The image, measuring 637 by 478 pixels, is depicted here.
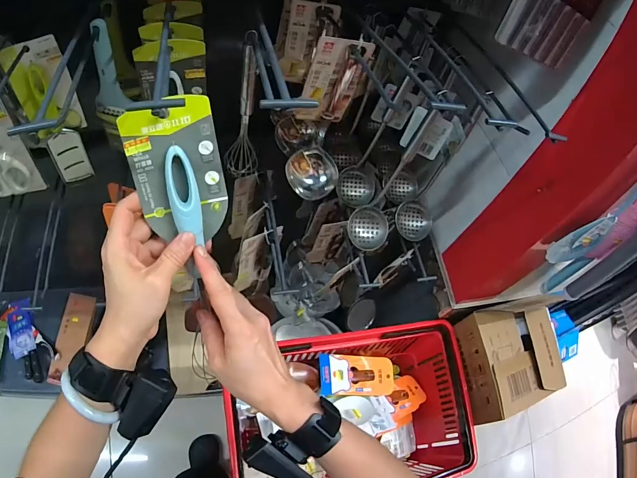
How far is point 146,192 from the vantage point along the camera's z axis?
0.289 metres

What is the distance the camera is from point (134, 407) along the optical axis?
10.29 inches

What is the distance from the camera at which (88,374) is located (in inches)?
9.80

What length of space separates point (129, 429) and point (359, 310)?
663 mm

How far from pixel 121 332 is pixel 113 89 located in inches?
12.58

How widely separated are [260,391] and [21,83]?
0.456 meters

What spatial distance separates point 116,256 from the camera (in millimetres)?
268

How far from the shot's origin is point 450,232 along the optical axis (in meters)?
0.681

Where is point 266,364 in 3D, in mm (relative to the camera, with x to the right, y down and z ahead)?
(-42, 106, 303)

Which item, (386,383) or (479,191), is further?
(386,383)

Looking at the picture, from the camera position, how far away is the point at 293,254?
37.67 inches

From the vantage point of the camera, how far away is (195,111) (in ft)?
0.900

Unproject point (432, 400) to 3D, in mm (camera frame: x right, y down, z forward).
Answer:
(264, 336, 735)

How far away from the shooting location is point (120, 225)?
277 millimetres

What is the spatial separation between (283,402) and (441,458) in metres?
0.561

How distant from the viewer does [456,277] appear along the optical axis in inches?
26.53

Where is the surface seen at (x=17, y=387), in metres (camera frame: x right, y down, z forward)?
(-0.947, 0.477, 0.841)

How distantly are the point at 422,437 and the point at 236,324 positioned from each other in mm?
661

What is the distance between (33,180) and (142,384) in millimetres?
418
